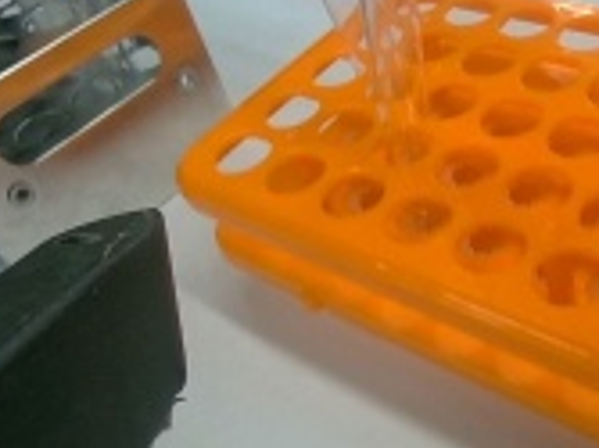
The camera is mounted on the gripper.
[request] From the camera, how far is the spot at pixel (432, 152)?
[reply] about 9 inches
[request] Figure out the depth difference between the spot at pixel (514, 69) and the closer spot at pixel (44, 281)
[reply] about 6 inches
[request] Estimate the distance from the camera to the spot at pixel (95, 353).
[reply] about 3 inches
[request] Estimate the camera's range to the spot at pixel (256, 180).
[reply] about 9 inches
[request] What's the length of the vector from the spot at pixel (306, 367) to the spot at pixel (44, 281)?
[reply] about 7 inches
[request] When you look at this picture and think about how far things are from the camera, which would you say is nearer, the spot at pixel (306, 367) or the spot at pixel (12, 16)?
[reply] the spot at pixel (306, 367)
